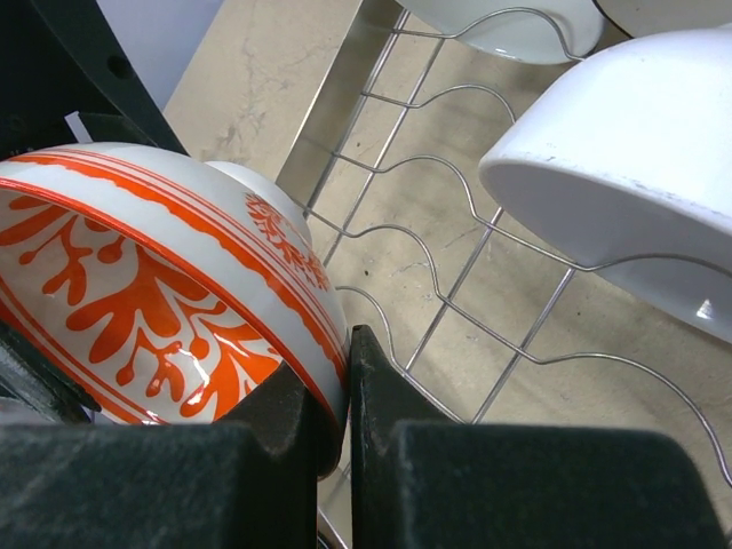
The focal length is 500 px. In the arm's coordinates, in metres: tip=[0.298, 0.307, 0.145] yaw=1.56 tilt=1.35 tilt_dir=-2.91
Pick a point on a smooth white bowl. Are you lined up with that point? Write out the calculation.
Smooth white bowl: pixel (653, 160)
Going straight down, the gripper lands at: (530, 380)
Error right in the picture: about 0.087 m
Error up in the picture: about 0.026 m
Picture right, in the arm's axes = (cos(yaw), sin(yaw)) = (cos(1.56), sin(1.56)) = (0.011, 1.000)
Picture up, in the arm's axes = (-sin(yaw), cos(yaw)) = (-1.000, 0.011)
Move = error right * picture right + error up * picture up = 0.087 * (0.011, 1.000) + 0.026 * (-1.000, 0.011) = (-0.025, 0.087) m
Target = tip + move = (0.298, 0.307) + (-0.025, 0.087) = (0.273, 0.394) m
Length of the move = sqrt((-0.025)^2 + 0.087^2) = 0.091 m
Lined up (within 0.02 m)? 0.091 >= 0.02, so no
